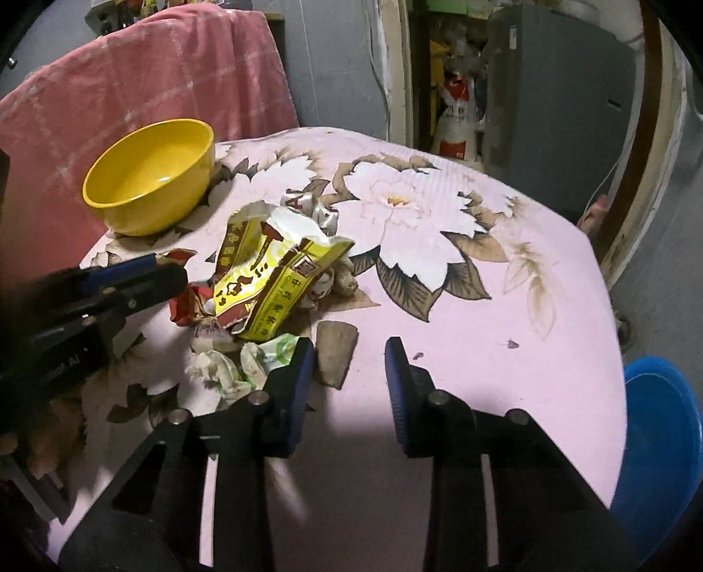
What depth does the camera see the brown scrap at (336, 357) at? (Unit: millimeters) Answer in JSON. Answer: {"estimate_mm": 123}
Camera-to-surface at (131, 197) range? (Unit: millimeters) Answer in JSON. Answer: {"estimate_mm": 213}
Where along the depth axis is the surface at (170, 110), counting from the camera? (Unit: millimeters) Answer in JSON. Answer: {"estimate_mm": 243}
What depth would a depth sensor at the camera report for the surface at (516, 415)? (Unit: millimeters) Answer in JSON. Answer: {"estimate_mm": 64}
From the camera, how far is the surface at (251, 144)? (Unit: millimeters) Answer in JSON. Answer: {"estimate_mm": 265}
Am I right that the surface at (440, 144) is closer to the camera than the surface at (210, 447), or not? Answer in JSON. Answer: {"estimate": false}
